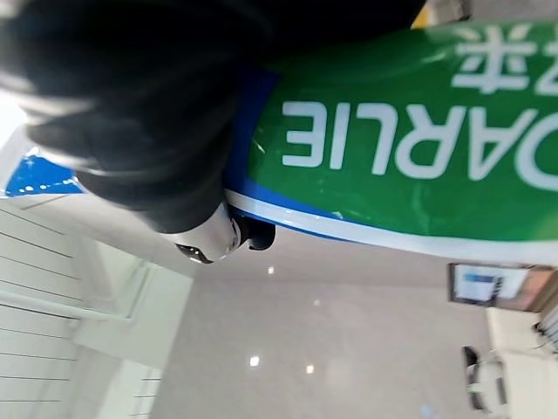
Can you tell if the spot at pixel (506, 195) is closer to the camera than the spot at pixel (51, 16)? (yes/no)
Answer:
No.
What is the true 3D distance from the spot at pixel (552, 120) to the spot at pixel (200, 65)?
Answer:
Approx. 9.2 centimeters.
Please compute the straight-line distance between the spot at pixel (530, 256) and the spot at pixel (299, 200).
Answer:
Approx. 6.5 centimeters.
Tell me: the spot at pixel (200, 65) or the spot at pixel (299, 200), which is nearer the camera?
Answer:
The spot at pixel (200, 65).
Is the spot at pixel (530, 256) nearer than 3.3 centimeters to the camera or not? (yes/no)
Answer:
No.
